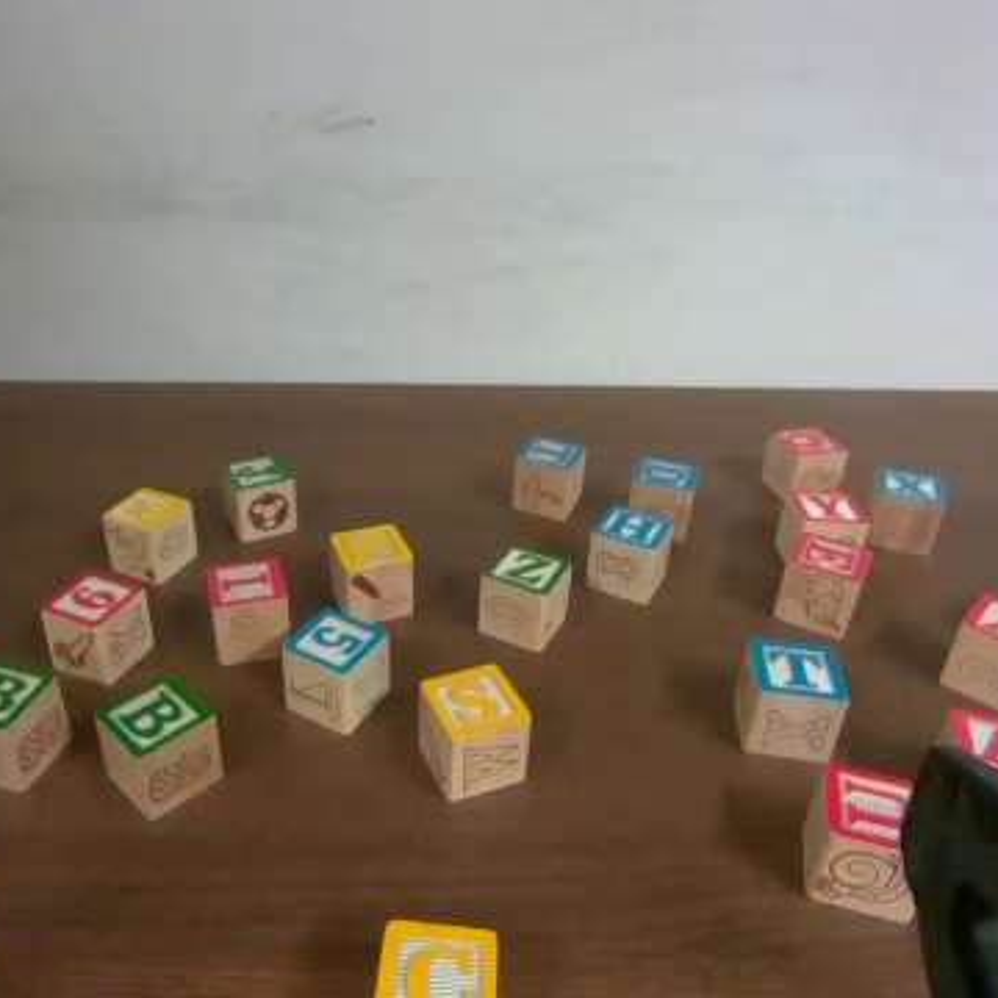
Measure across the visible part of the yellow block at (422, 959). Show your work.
Physical span: about 3.0 cm
Edge pixels: (381, 959), (497, 959)
Span in pixels = 497 - 381 = 116 px
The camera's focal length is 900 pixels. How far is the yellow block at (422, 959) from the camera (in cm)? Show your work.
Distance from the camera = focal length * physical span / span in pixels = 900 * 3.0 / 116 = 23.3 cm
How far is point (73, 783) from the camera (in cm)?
31.6
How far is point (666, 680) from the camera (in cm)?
36.5
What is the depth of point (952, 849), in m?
0.080
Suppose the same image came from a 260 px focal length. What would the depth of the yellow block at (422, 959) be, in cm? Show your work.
Distance from the camera = focal length * physical span / span in pixels = 260 * 3.0 / 116 = 6.7 cm
